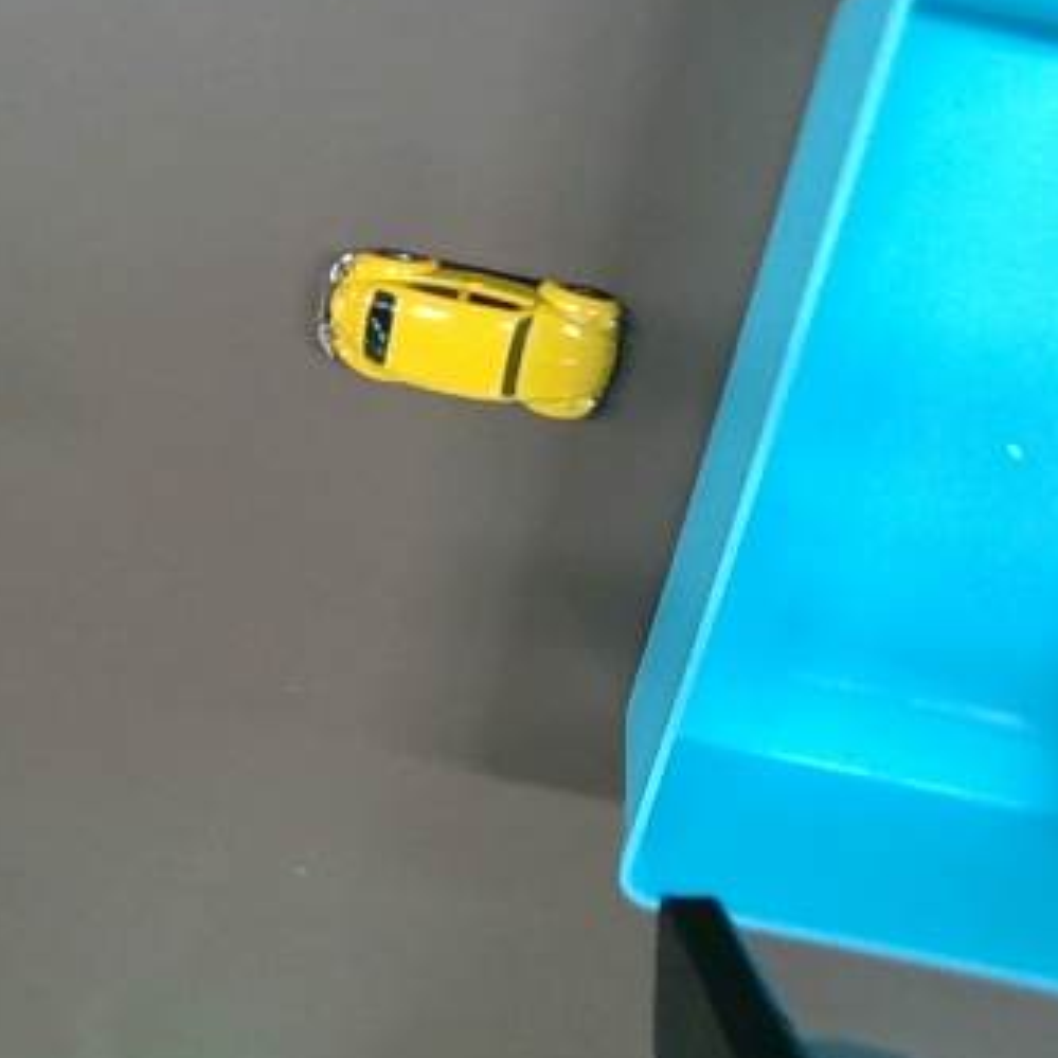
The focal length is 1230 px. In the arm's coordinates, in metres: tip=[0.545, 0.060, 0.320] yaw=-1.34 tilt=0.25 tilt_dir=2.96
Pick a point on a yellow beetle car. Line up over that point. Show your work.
Yellow beetle car: pixel (405, 319)
Spot straight below the gripper: (430, 369)
Error right in the picture ≈ -0.009 m
Error up in the picture ≈ 0.018 m
Picture right, in the arm's axes = (cos(yaw), sin(yaw)) = (cos(-1.34), sin(-1.34)) = (0.229, -0.973)
Picture up, in the arm's axes = (-sin(yaw), cos(yaw)) = (0.973, 0.229)
Move = error right × picture right + error up × picture up = -0.009 × (0.229, -0.973) + 0.018 × (0.973, 0.229) = (0.015, 0.013) m
New position = tip + move = (0.545, 0.060) + (0.015, 0.013) = (0.560, 0.073) m
Length of the move = √(0.015² + 0.013²) = 0.01985 m
Lined up before the move (within 0.02 m)? 0.01985 < 0.02, so yes
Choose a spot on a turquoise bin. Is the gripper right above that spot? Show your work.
Turquoise bin: pixel (1021, 678)
Spot straight below the gripper: (430, 369)
Error right in the picture ≈ 0.237 m
Error up in the picture ≈ -0.135 m
Picture right, in the arm's axes = (cos(yaw), sin(yaw)) = (cos(-1.34), sin(-1.34)) = (0.229, -0.973)
Picture up, in the arm's axes = (-sin(yaw), cos(yaw)) = (0.973, 0.229)
Move = error right × picture right + error up × picture up = 0.237 × (0.229, -0.973) + (-0.135) × (0.973, 0.229) = (-0.077, -0.262) m
New position = tip + move = (0.545, 0.060) + (-0.077, -0.262) = (0.468, -0.202) m
Length of the move = √((-0.077)² + (-0.262)²) = 0.273 m
Lined up (within 0.02 m)? 0.273 ≥ 0.02, so no
